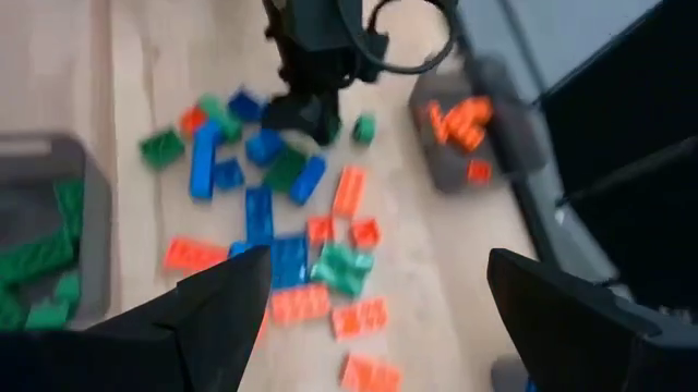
<question>Which way do you tap the small green studded plastic brick @ [164, 146], left or right in this view, to close the gap between it and the blue block @ [309, 179]?</question>
<answer>right</answer>
<question>Which horizontal direction in the camera image points from the blue block @ [309, 179] toward the small green studded plastic brick @ [164, 146]: right or left?</question>
<answer>left</answer>
